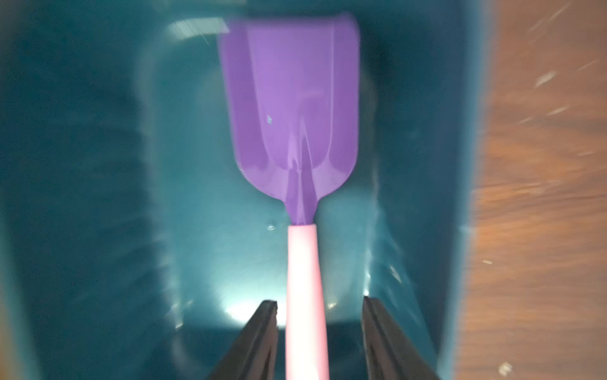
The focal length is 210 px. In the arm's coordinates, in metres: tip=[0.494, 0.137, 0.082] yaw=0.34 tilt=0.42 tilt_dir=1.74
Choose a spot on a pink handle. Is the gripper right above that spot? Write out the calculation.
Pink handle: pixel (304, 285)
Spot straight below the gripper: (308, 288)
Offset right in the image ≈ -0.003 m
Offset up in the image ≈ 0.001 m
Image right, in the arm's axes = (cos(yaw), sin(yaw)) = (cos(0.34), sin(0.34)) = (0.943, 0.333)
Image up, in the arm's axes = (-sin(yaw), cos(yaw)) = (-0.333, 0.943)
Move = offset right · image right + offset up · image up = -0.003 · (0.943, 0.333) + 0.001 · (-0.333, 0.943) = (-0.003, 0.000) m
Target = tip + move = (0.494, 0.137) + (-0.003, 0.000) = (0.491, 0.137) m
Length of the move = √((-0.003)² + 0.000²) = 0.003 m
Lined up (within 0.02 m)? 0.003 < 0.02, so yes
